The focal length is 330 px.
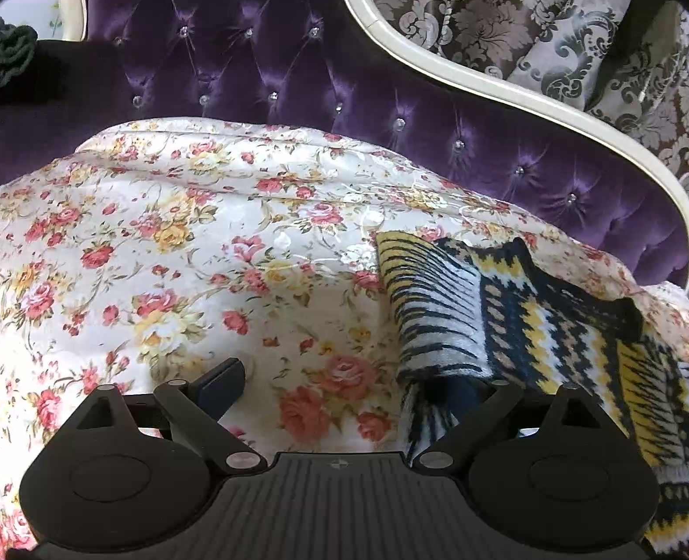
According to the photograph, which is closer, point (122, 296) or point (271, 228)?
point (122, 296)

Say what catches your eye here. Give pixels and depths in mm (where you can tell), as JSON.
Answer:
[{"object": "bedspread", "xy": [189, 259], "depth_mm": 184}, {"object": "patterned knit garment", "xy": [518, 312]}, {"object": "headboard", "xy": [299, 84], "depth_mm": 402}]

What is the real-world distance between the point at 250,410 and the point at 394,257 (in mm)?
129

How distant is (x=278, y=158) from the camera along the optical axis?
30.3cm

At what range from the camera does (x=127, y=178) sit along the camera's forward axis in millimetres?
225

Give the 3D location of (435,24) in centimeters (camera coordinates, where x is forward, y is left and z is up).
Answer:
(36.1, -13.6, 37.8)

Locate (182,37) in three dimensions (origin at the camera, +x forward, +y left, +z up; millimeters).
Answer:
(328, 228, 350)

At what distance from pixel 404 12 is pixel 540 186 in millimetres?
326

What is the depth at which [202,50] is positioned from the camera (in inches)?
13.82

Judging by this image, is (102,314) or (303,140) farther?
(303,140)

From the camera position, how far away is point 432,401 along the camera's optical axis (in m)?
0.12

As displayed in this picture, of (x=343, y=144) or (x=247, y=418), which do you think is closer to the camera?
(x=247, y=418)

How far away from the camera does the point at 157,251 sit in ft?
0.60

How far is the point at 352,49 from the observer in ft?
1.25

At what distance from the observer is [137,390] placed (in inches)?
4.76

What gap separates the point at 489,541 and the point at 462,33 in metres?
0.59

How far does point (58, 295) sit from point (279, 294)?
14.1cm

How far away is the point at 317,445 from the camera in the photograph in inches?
4.87
